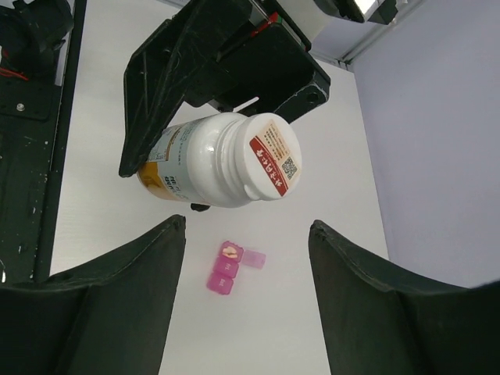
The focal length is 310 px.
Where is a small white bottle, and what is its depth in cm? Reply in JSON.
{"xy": [230, 159], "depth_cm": 13.4}
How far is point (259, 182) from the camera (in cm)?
13.2
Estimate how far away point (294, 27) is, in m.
0.181
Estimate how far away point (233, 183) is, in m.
0.138
